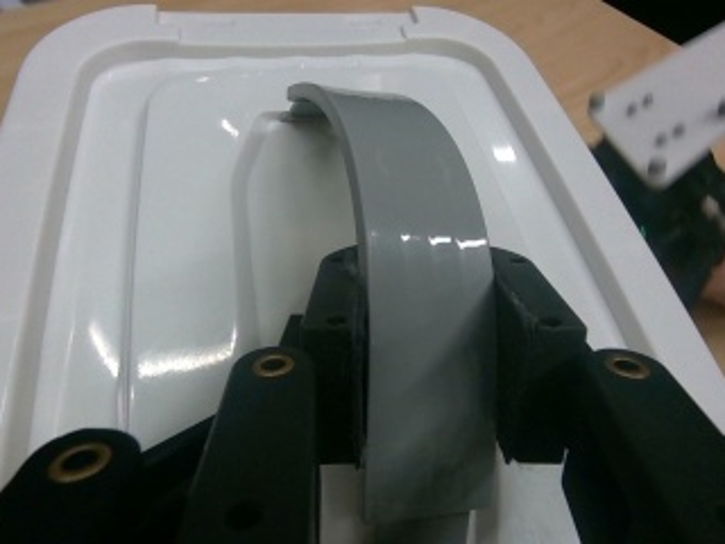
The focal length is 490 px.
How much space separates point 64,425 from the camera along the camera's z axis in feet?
0.317

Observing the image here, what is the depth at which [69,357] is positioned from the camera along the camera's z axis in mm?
103

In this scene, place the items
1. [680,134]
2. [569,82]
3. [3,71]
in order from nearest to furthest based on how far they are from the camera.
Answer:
[680,134]
[3,71]
[569,82]

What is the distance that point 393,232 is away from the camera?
0.281ft

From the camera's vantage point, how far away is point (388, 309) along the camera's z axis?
0.269 feet

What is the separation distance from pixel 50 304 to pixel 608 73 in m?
0.530

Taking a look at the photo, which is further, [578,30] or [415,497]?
[578,30]

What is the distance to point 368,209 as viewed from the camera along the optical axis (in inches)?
3.41

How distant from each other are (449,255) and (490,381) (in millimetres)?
24

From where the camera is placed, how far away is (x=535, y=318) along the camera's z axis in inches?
2.96

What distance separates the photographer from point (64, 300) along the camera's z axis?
112mm

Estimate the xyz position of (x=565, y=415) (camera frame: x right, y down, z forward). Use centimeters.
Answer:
(3.2, 2.3, 7.7)

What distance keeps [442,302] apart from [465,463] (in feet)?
0.094

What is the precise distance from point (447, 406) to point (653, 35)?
620 mm

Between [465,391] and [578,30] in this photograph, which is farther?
[578,30]

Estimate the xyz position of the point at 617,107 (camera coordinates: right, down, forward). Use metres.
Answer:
(0.116, -0.075, 0.219)

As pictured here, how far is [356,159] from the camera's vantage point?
0.091 meters
